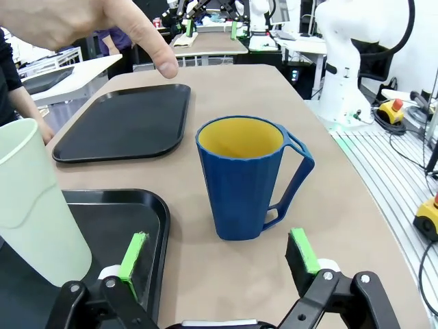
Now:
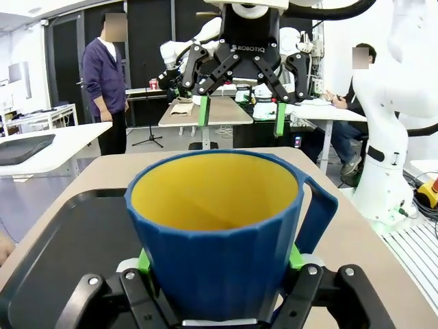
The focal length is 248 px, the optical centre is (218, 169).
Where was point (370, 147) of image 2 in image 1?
[327, 63]
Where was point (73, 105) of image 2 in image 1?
[78, 48]
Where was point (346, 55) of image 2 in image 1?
out of view
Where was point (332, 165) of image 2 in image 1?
hidden
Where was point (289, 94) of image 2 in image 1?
[240, 16]
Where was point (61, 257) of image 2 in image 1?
[97, 125]
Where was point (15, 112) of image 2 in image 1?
[20, 62]
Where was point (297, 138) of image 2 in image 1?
[294, 72]
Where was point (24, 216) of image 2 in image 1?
hidden
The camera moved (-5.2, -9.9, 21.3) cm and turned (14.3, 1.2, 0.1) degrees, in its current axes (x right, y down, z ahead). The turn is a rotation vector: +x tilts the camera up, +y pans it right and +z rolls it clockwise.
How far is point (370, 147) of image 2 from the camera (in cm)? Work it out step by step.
Match in image 1: (327, 63)
Lens distortion: too large to triangulate
Depth ~ 54.7 cm
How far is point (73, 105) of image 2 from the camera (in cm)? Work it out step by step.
Match in image 1: (78, 48)
Lens distortion: too large to triangulate
Depth ~ 353.9 cm
